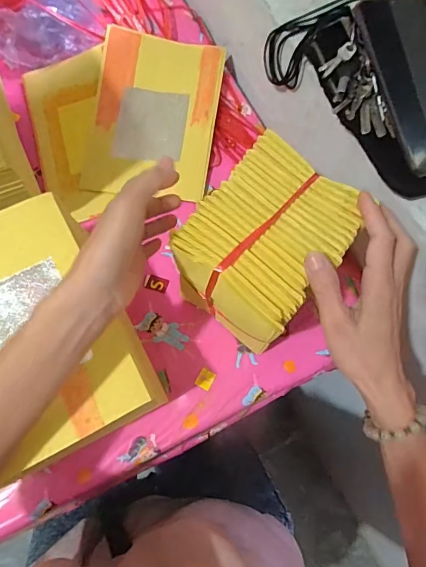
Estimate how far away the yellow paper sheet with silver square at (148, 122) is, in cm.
54.2
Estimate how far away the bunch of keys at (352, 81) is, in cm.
38.5
